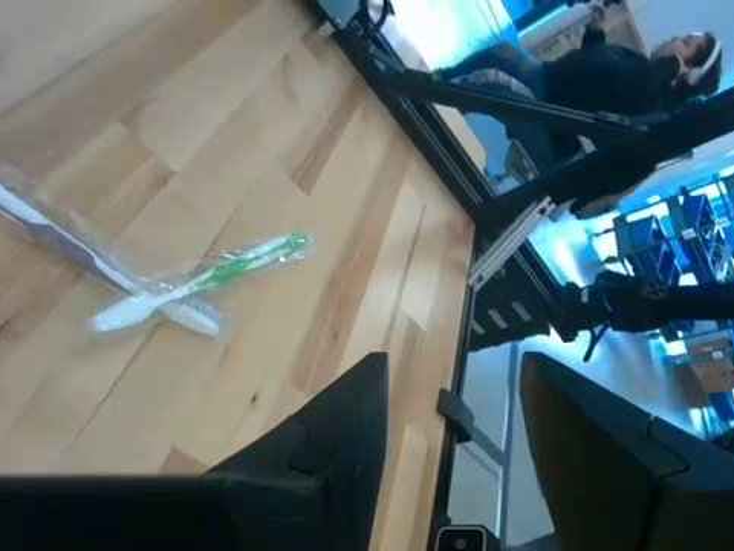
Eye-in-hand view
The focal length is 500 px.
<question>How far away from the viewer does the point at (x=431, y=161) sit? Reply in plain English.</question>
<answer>The distance from the camera to the point at (x=431, y=161) is 625 mm.</answer>
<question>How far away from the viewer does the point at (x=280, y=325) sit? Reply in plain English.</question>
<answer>The distance from the camera to the point at (x=280, y=325) is 360 mm.</answer>
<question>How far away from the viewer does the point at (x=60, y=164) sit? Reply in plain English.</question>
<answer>The distance from the camera to the point at (x=60, y=164) is 283 mm.</answer>
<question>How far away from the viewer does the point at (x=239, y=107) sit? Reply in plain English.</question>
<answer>The distance from the camera to the point at (x=239, y=107) is 402 mm.</answer>
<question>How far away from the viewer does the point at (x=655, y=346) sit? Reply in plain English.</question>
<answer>The distance from the camera to the point at (x=655, y=346) is 4739 mm.</answer>
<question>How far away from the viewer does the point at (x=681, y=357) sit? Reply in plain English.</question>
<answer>The distance from the camera to the point at (x=681, y=357) is 4764 mm.</answer>
